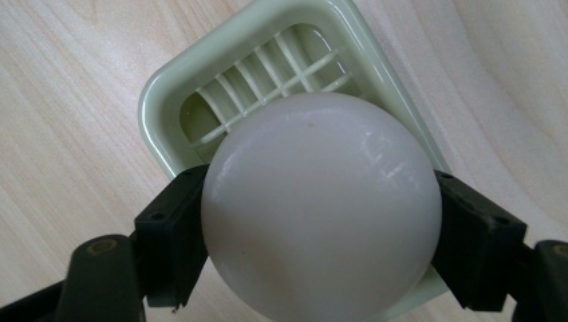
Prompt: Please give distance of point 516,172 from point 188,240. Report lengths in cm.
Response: 13.8 centimetres

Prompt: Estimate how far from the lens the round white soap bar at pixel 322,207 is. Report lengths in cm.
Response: 7.2 centimetres

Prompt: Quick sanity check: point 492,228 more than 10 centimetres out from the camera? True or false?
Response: False

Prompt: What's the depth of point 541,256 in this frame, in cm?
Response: 5.9 centimetres

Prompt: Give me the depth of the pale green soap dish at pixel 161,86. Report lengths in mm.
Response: 97 millimetres

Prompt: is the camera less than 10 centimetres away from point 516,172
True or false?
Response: False

